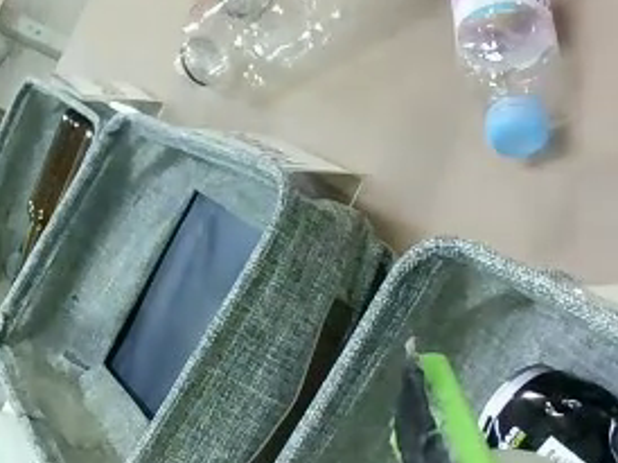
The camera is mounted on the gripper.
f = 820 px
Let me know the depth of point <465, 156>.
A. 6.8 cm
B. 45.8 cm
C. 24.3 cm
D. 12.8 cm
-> B
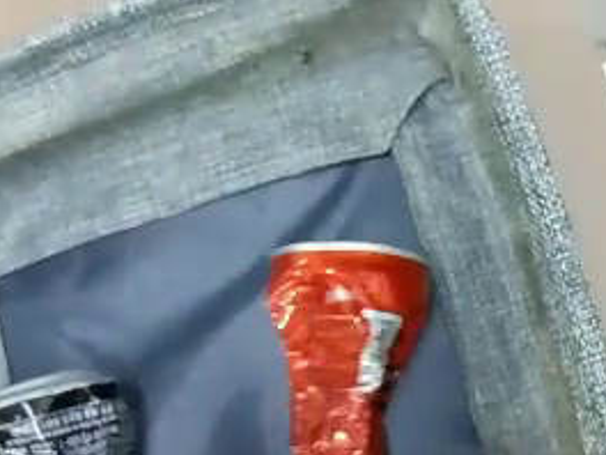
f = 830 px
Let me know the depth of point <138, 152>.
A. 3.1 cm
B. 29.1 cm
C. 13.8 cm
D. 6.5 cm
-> B
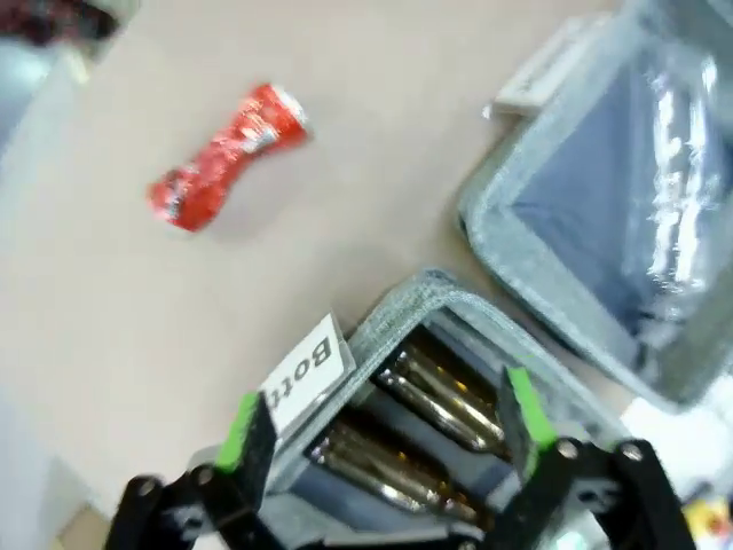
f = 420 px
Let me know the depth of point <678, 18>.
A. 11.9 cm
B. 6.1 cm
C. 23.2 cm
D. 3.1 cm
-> C
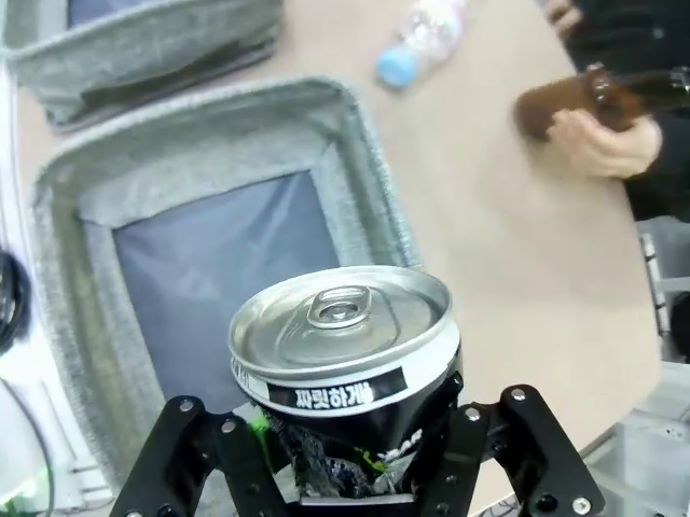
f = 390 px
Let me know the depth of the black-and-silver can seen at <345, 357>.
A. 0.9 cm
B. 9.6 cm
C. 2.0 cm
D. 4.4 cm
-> B
